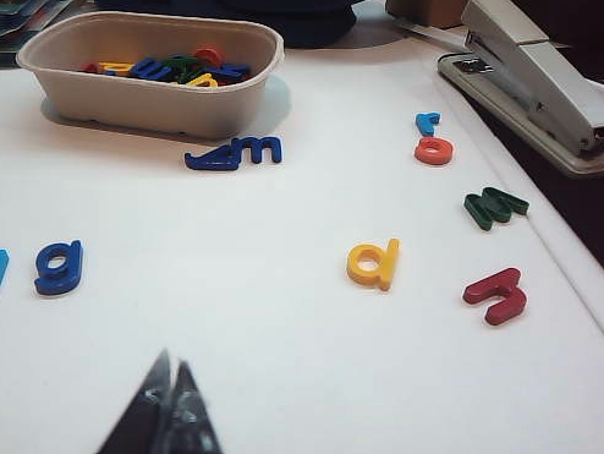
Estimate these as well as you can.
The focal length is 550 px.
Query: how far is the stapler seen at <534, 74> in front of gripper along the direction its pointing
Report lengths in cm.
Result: ~27.4 cm.
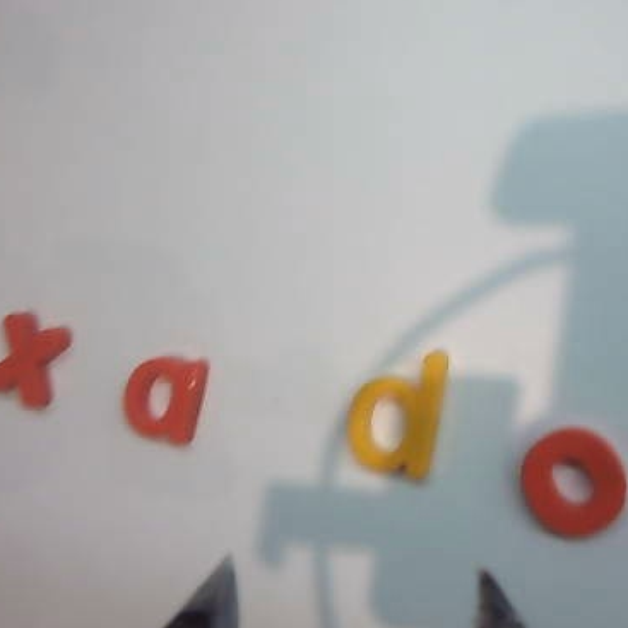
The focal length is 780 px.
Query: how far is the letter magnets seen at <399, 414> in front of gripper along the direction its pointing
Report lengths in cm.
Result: ~9.2 cm.
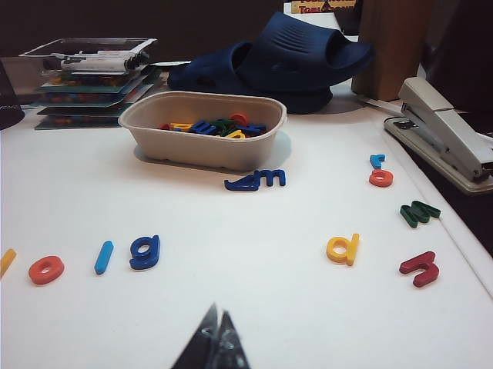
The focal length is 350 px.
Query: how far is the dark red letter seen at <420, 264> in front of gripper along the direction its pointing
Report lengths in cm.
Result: ~13.4 cm.
